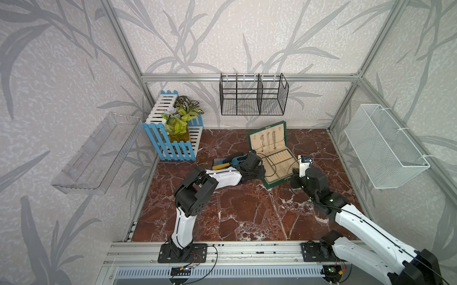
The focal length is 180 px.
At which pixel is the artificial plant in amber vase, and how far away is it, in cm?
(177, 118), 89.9 cm
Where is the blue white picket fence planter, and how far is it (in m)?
(155, 127), 0.867 m
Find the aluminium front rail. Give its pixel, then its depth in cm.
(131, 253), 76.3 cm
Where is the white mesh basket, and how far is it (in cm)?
(391, 161), 63.5 cm
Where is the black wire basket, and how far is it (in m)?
(240, 94), 1.075 m
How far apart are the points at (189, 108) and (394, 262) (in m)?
0.998
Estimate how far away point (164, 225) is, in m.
0.824
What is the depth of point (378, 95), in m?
0.847
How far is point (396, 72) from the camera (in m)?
0.764
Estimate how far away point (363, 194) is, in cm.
96.3
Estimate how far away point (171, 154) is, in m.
1.026
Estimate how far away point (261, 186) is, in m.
0.952
